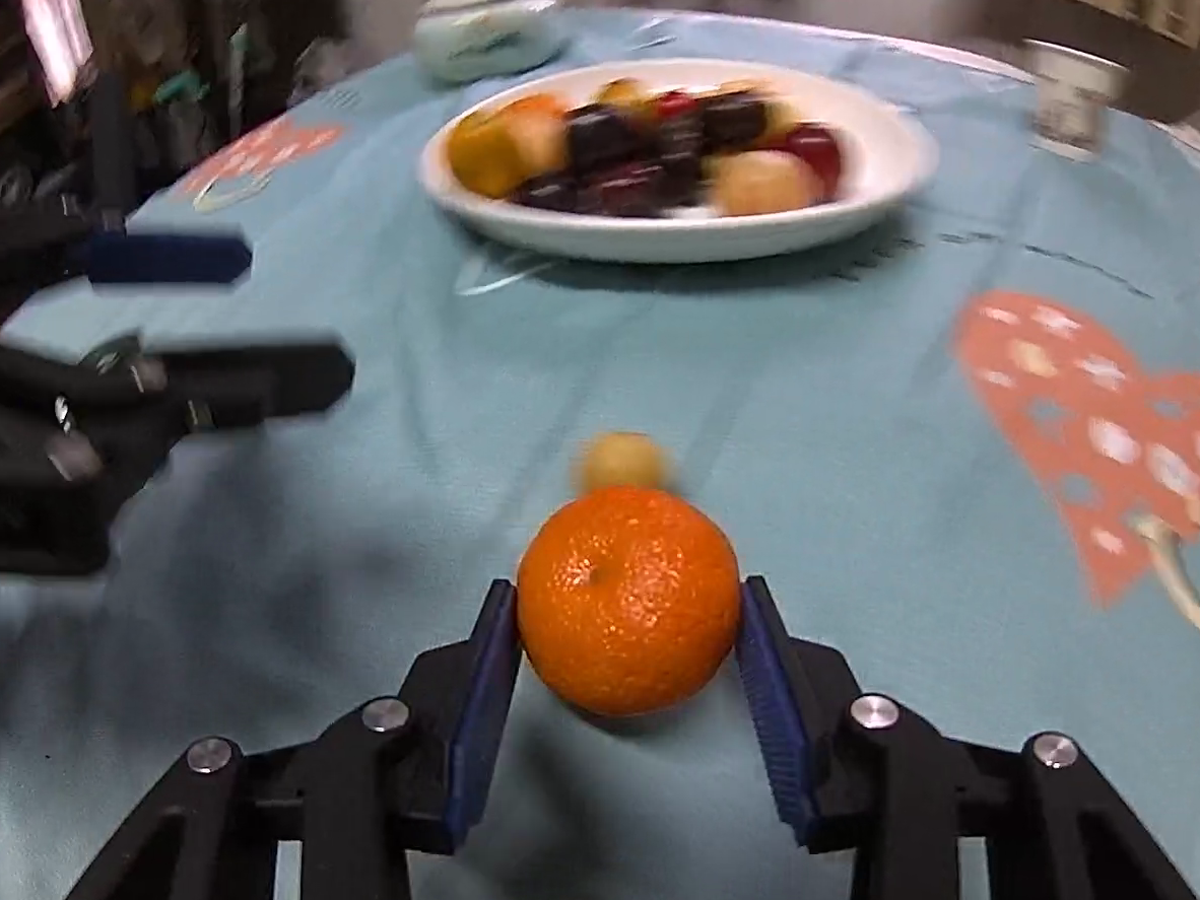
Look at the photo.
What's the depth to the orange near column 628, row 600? 10.5 cm
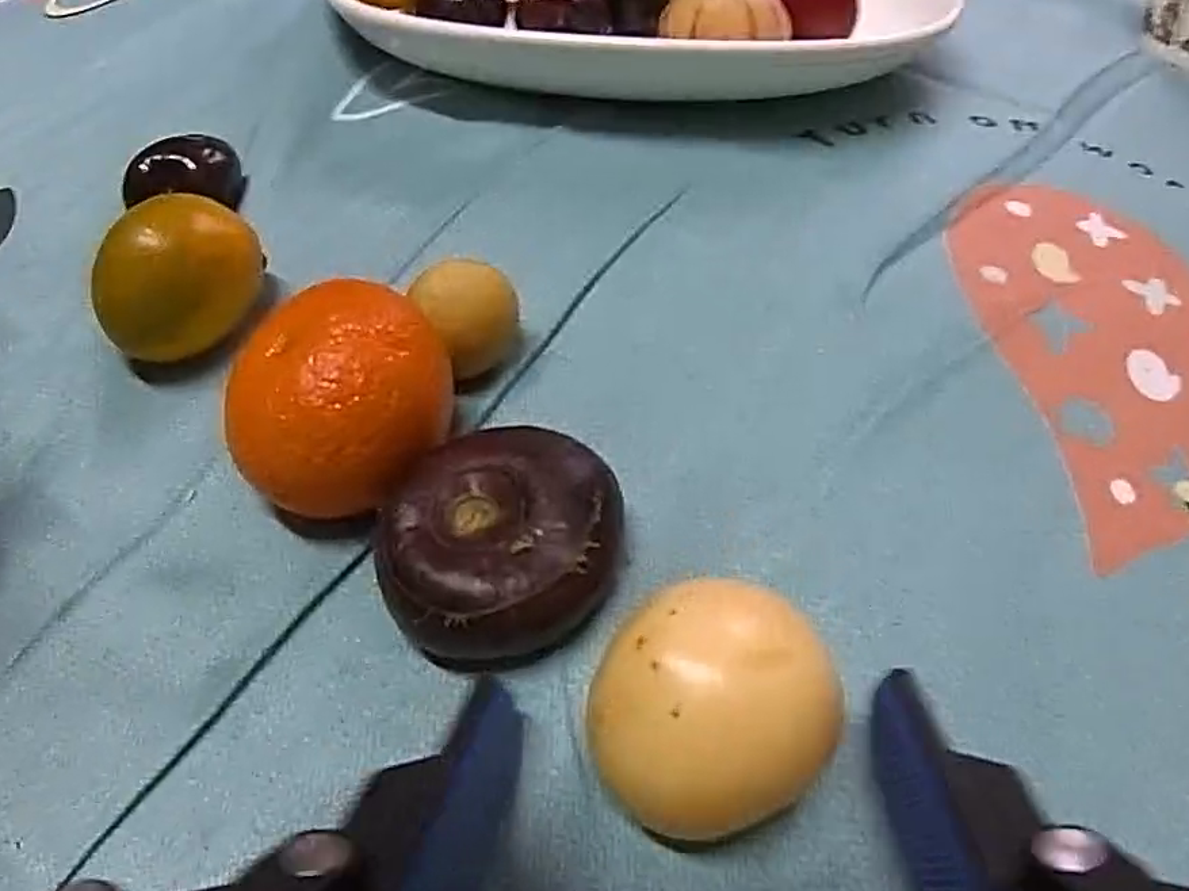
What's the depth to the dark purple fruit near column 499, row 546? 12.8 cm
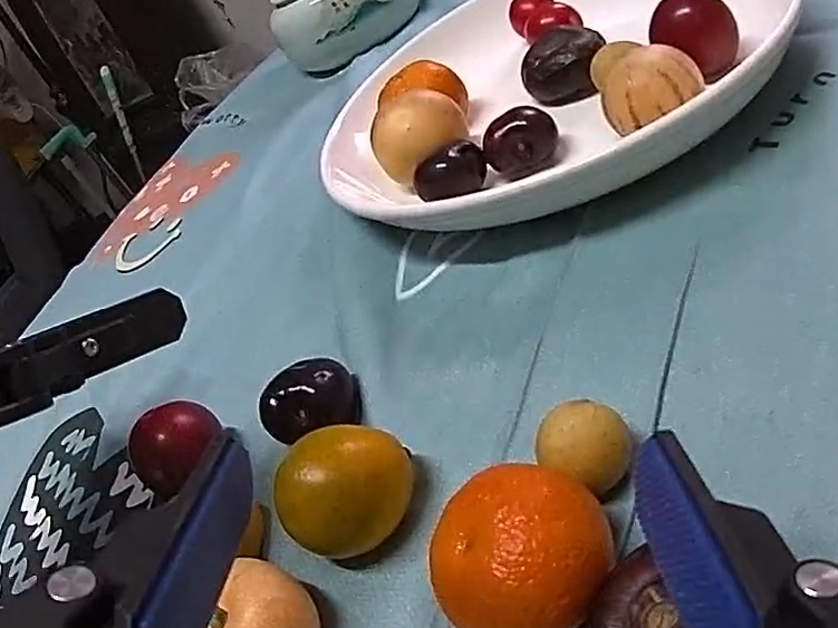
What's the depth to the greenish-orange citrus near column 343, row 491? 17.9 cm
